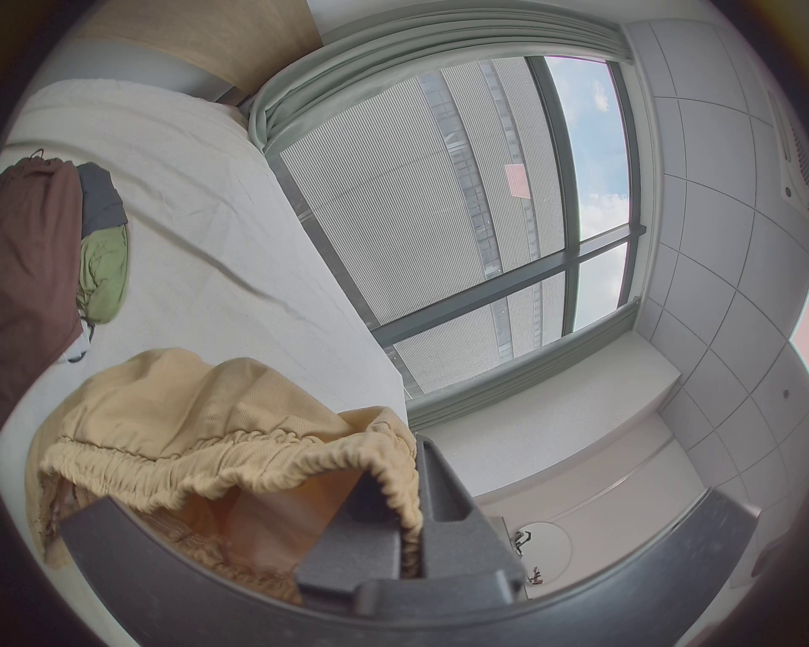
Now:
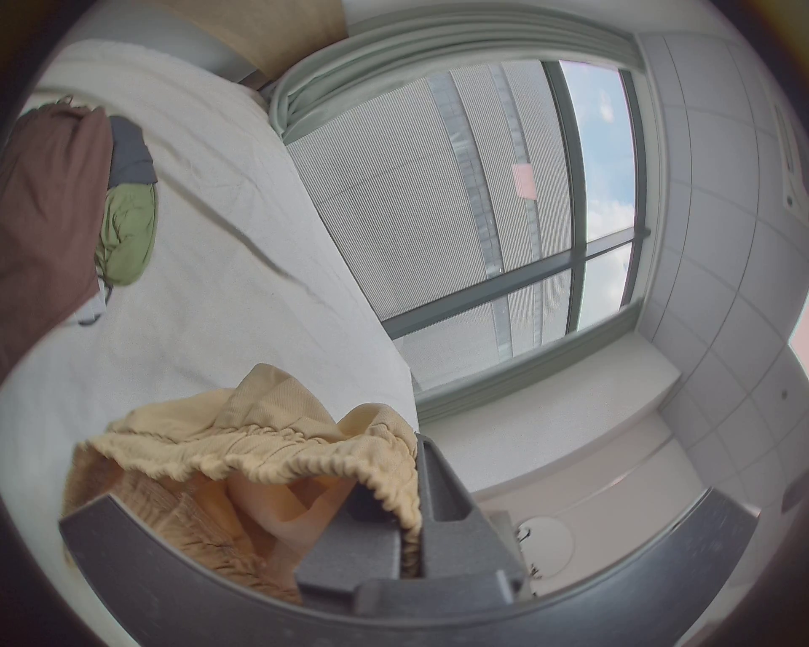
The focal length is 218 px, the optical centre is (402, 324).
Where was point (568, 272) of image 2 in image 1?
[562, 273]
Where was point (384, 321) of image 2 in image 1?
[380, 328]
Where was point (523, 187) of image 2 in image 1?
[517, 187]
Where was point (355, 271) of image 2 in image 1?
[345, 280]
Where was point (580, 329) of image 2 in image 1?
[578, 329]
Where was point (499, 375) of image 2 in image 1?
[496, 379]
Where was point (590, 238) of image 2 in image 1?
[585, 237]
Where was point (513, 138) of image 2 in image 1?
[501, 138]
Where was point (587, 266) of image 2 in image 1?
[581, 267]
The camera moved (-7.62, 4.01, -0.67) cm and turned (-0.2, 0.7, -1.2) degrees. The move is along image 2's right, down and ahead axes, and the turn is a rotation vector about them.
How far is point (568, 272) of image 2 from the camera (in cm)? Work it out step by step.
In image 1: (562, 273)
Lens distortion: too large to triangulate
Estimated depth ~ 140.3 cm
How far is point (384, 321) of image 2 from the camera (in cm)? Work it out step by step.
In image 1: (380, 328)
Lens distortion: small
Without the rotation = (380, 328) rotated by (0.2, -0.7, 1.2) degrees = (377, 327)
Disparity in x = 377 - 384 = -7 px, too small to triangulate
Estimated depth ~ 158.7 cm
